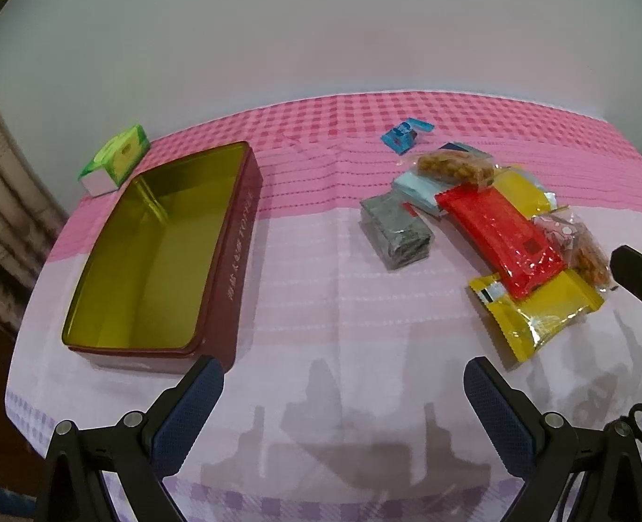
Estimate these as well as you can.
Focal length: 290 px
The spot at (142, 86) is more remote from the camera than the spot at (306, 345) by 21.2 cm.
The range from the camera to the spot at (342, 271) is 23.0 cm.
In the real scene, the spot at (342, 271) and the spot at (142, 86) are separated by 54.9 cm, point to point.
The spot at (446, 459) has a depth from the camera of 13.3 cm.
